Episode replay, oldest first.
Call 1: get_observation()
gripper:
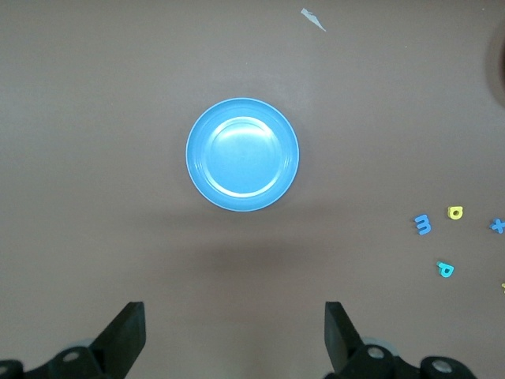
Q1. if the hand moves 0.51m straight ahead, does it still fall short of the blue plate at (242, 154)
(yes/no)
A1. No

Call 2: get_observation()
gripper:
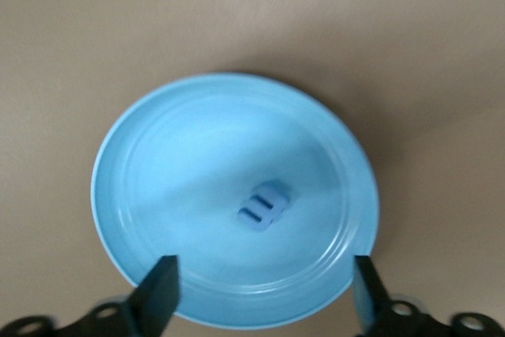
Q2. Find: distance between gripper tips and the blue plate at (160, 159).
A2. 0.122m

